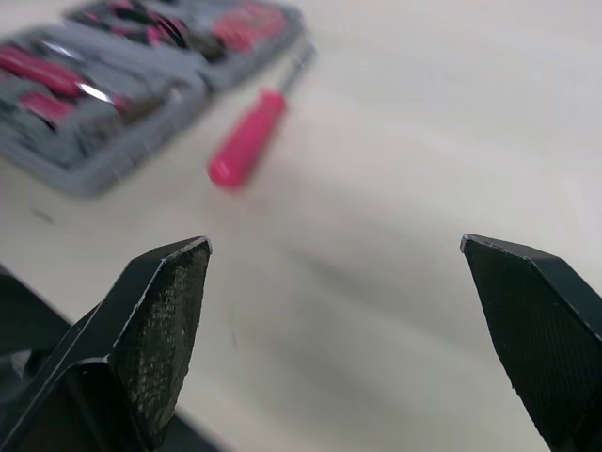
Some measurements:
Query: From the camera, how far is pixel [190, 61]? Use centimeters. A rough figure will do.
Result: 27 centimeters.
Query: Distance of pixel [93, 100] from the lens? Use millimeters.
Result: Around 252 millimeters.
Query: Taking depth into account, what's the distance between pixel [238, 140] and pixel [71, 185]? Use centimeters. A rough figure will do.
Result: About 10 centimeters.
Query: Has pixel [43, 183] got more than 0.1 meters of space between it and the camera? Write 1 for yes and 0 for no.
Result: 1
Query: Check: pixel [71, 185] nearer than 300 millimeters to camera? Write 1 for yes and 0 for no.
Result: 1
